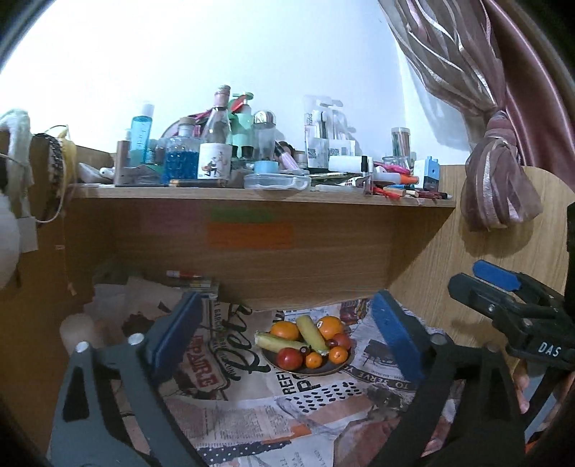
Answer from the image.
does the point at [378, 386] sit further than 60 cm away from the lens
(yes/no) No.
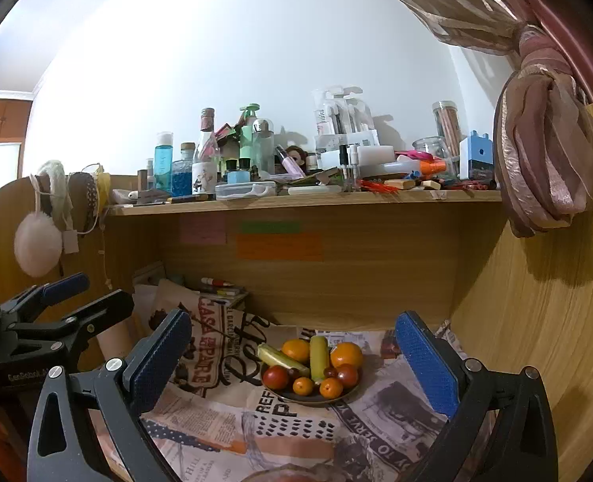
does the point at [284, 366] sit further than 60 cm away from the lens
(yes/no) No.
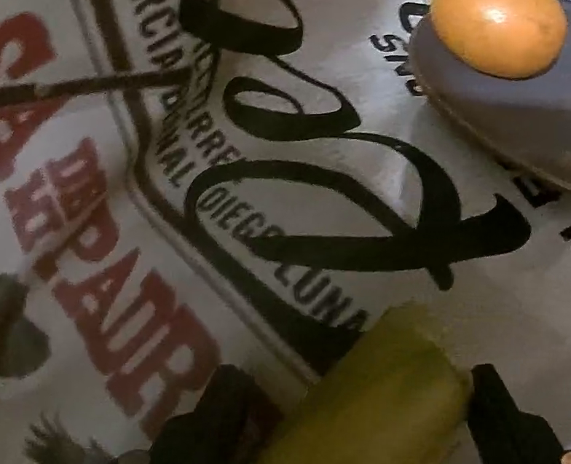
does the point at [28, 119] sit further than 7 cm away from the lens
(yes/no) Yes.
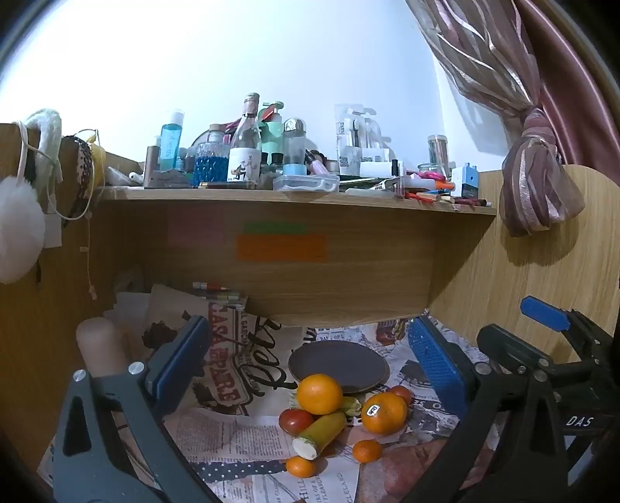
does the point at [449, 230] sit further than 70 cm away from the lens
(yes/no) No.
